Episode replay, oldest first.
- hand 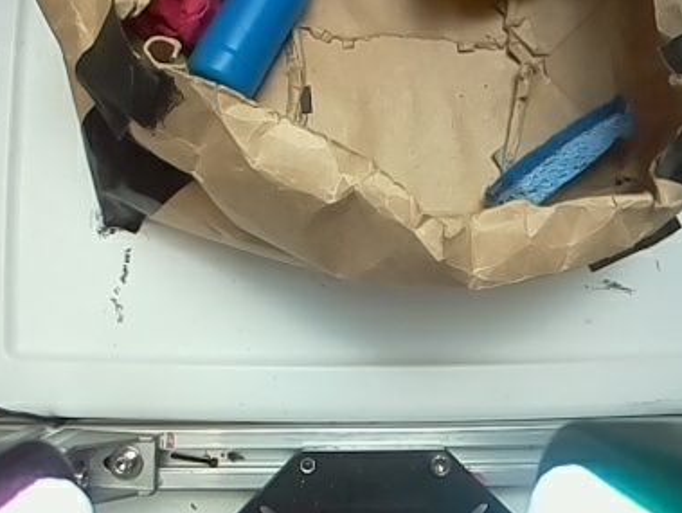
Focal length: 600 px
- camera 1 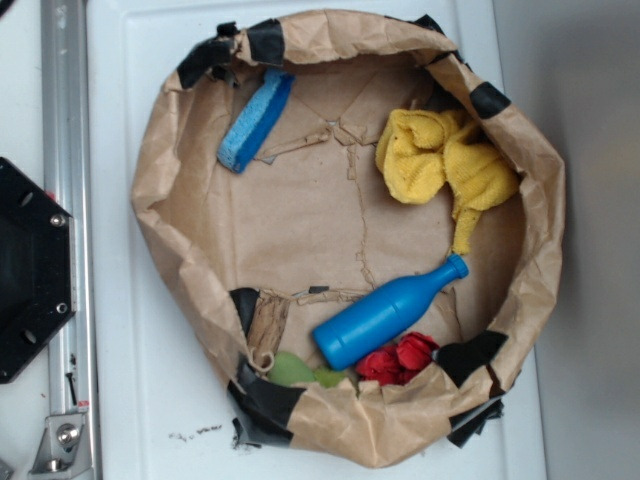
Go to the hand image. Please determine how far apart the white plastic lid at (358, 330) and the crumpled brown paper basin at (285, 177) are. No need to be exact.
roughly 119 mm
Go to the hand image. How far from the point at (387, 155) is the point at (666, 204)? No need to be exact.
About 136 mm, straight-line.
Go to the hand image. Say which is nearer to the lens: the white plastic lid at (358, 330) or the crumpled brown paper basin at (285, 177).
Should be the crumpled brown paper basin.
